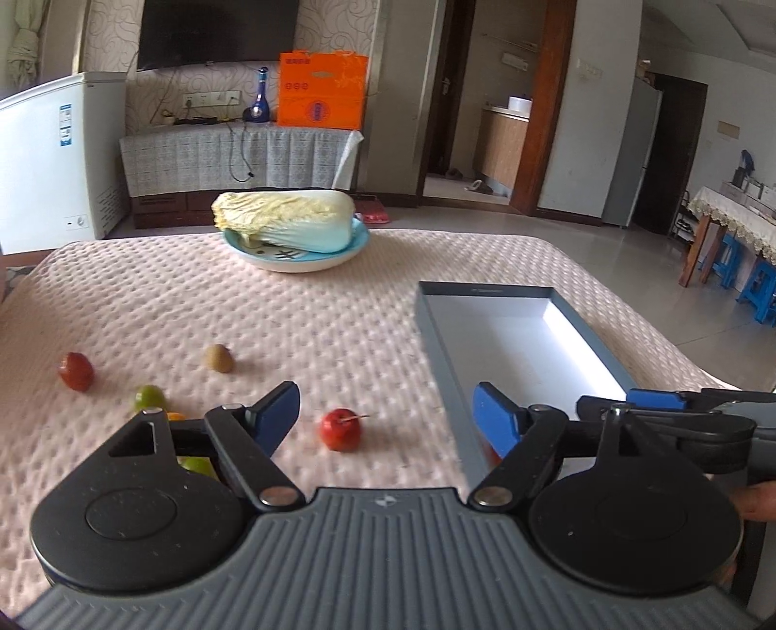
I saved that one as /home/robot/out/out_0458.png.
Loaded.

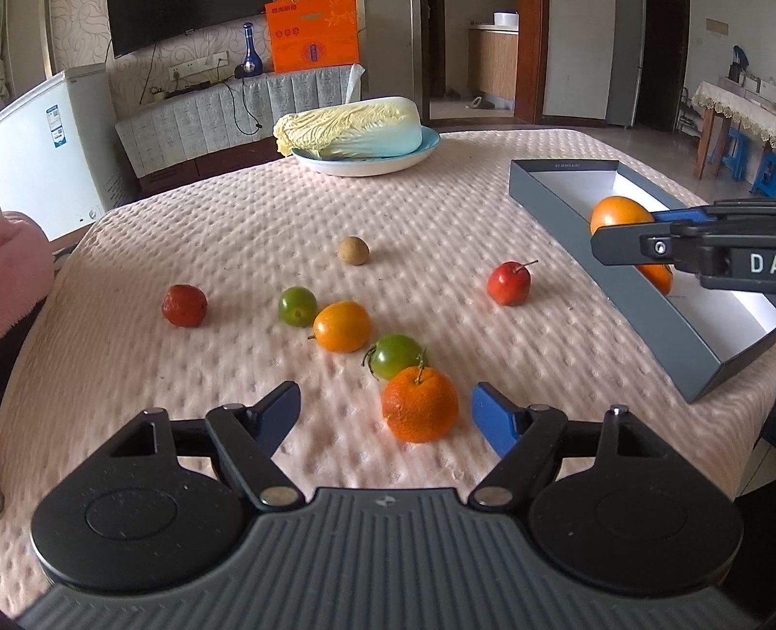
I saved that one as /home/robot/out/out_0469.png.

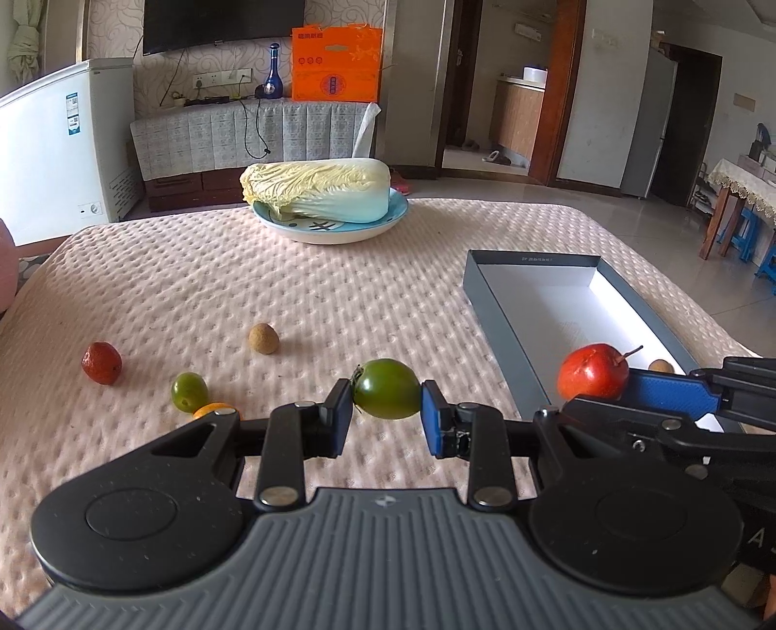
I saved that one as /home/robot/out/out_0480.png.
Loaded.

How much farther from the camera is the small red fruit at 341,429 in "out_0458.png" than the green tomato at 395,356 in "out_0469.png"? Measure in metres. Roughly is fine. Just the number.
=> 0.03
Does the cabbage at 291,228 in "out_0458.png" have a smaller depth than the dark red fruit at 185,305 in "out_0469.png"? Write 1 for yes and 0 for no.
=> 0
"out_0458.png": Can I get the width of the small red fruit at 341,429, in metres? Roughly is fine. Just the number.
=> 0.03
